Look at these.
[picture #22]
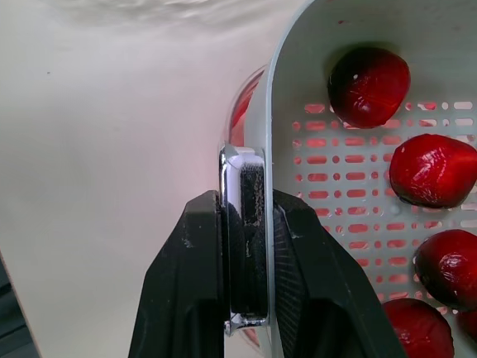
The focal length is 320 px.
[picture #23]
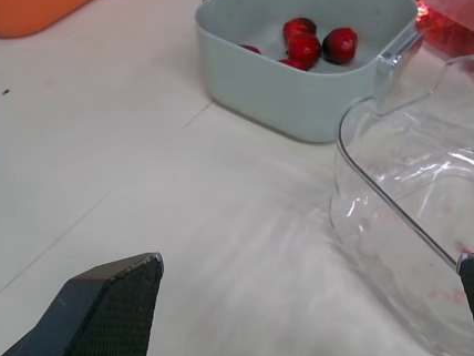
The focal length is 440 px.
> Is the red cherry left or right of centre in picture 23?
Right.
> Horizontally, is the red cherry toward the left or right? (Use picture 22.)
Right.
